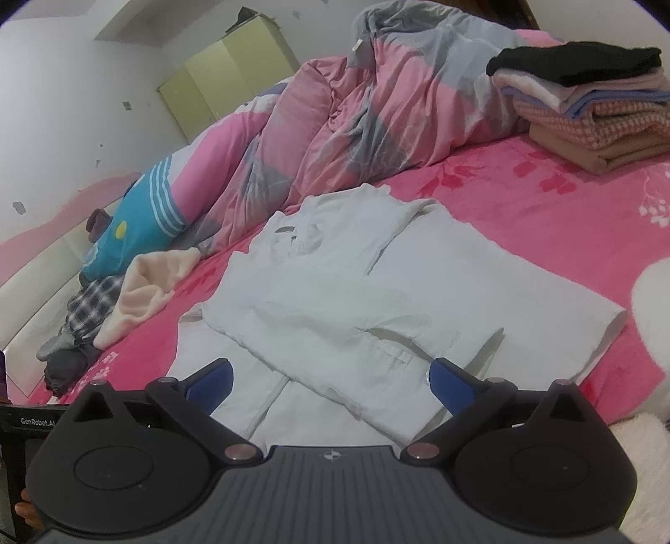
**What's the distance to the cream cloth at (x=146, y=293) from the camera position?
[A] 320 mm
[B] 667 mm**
B

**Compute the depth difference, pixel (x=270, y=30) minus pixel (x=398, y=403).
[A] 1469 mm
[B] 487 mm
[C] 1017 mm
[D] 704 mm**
A

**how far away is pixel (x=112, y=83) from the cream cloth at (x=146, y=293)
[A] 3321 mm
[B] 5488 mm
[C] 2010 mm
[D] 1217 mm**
C

